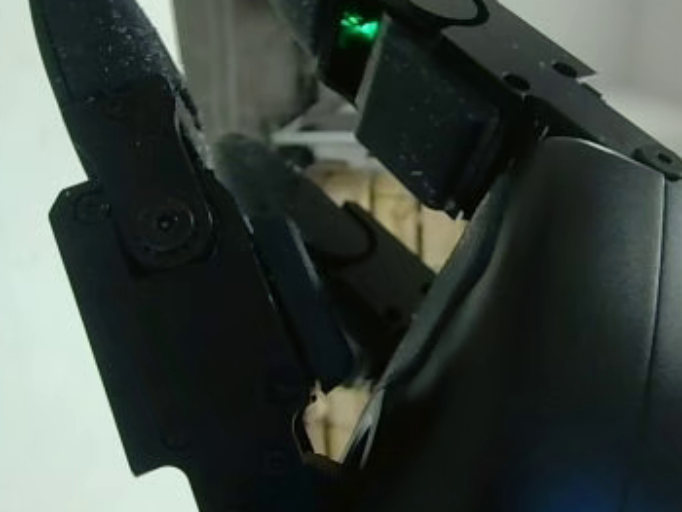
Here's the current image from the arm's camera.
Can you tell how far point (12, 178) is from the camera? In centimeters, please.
I'd estimate 32.6 centimeters.
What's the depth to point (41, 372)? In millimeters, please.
351 millimeters or so.
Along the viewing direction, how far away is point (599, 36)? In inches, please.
About 149.7 inches.
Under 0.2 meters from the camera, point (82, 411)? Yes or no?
No
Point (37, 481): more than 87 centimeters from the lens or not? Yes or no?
No
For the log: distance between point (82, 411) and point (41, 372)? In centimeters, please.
Estimated: 5.1 centimeters.
